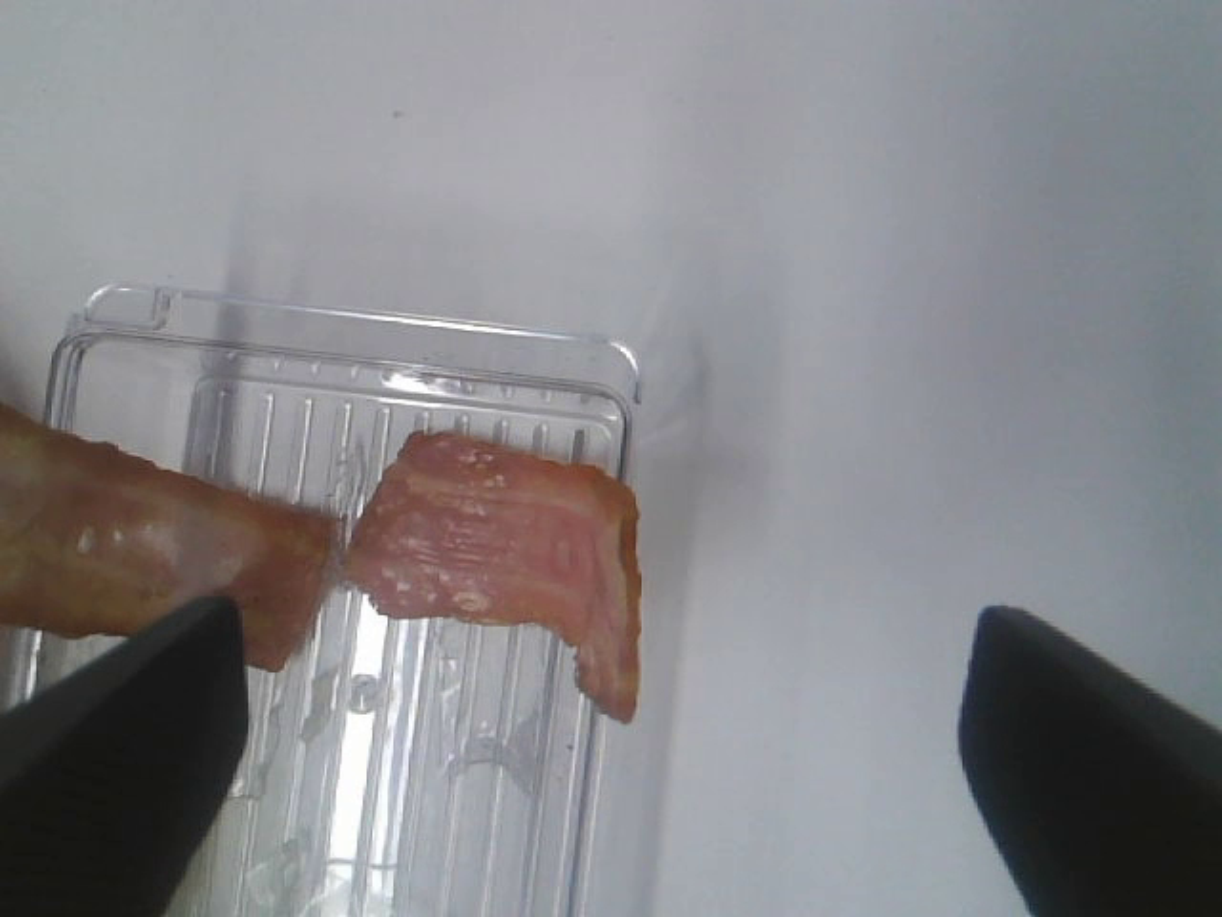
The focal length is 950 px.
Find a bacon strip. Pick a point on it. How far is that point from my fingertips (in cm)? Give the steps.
Where the fingertips would meet: pixel (612, 671), depth ≈ 12.0 cm
Bacon strip: pixel (111, 539), depth ≈ 22.9 cm
Forward = object depth − fingertip depth = 22.9 − 12.0 = 10.9 cm
Right of the fingertips ≈ -11.9 cm
Down from the fingertips ≈ -0.4 cm
Distance = √(forward² + right² + down²) = √(10.9² + (-11.9)² + (-0.4)²) = 16.1 cm
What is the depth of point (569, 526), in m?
0.238
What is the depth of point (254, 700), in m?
0.258
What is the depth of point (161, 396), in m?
0.264
